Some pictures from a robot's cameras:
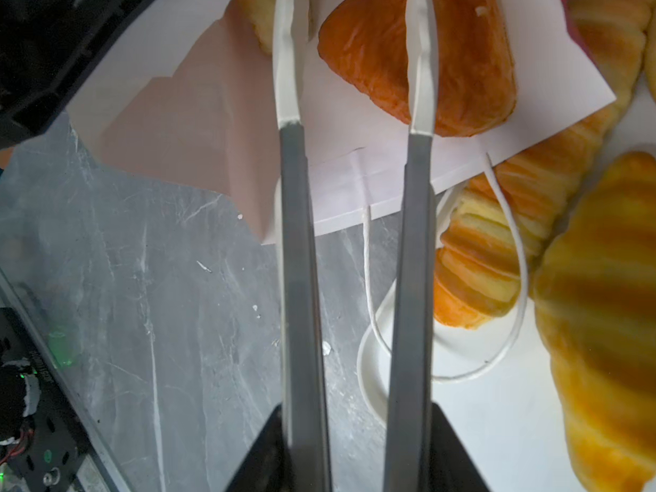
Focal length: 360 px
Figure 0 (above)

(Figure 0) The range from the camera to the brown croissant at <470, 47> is 14.5 centimetres.
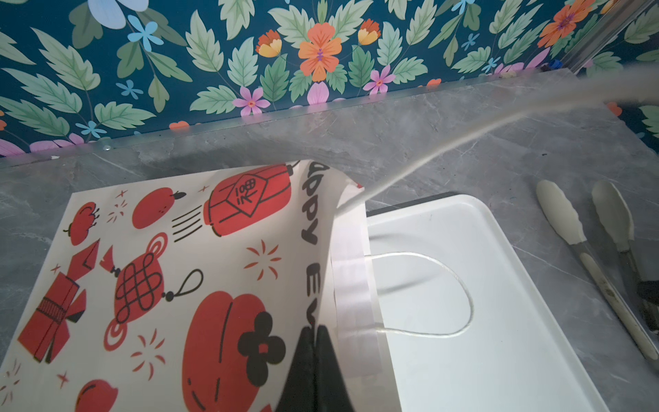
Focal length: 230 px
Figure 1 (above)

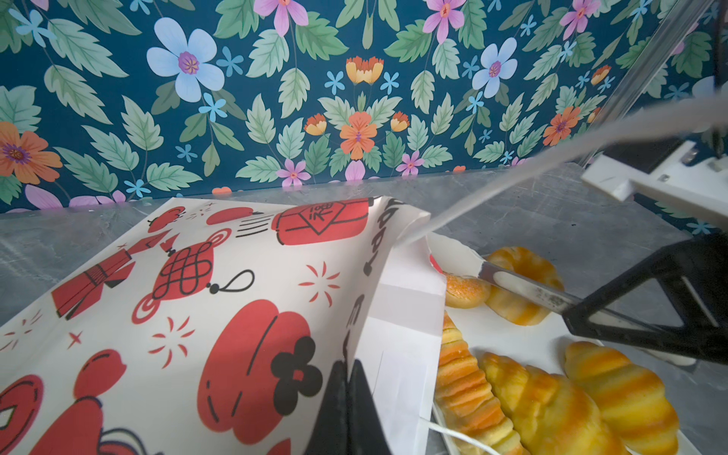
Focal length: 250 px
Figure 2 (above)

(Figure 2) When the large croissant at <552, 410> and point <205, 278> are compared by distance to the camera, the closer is point <205, 278>.
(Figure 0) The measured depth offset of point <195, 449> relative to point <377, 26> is 14.7 centimetres.
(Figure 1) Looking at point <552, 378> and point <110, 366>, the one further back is point <552, 378>.
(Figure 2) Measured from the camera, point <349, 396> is 7.2 centimetres away.
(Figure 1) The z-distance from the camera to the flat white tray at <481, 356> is 26.4 centimetres.
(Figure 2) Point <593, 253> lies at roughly 40.8 centimetres from the camera.
